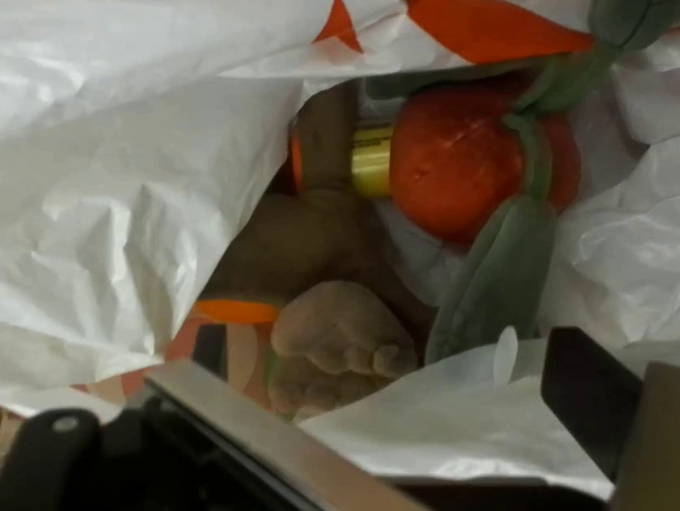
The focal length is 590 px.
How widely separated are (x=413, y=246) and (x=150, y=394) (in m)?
0.236

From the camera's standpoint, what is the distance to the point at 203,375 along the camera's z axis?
0.116m

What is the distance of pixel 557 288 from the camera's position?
0.273m

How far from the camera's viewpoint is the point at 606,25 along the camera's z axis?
231mm

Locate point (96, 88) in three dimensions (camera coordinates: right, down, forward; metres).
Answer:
(-0.072, -0.050, 0.170)

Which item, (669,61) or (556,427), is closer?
(556,427)

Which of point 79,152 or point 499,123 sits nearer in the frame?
point 79,152

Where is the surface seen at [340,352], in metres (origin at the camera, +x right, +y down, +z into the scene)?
(0.000, 0.044, 0.267)

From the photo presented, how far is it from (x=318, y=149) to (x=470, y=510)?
23.0 centimetres

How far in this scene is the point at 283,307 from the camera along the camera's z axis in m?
0.284

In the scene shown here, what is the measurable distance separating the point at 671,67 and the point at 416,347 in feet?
0.494

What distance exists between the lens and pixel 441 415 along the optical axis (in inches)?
7.74

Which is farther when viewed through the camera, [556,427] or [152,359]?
[152,359]

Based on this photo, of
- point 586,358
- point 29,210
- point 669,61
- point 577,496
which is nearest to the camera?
point 577,496

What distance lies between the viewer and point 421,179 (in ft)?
0.882

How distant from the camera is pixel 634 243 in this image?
10.40 inches

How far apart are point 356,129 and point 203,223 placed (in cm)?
11.6

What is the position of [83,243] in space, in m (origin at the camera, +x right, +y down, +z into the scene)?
(-0.090, -0.004, 0.201)

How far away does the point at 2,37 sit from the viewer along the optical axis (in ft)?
0.528

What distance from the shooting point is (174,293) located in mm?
231

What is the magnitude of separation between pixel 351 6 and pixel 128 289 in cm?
12.6

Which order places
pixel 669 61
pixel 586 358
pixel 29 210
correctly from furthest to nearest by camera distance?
1. pixel 669 61
2. pixel 29 210
3. pixel 586 358

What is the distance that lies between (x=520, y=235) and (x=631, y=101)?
0.080m
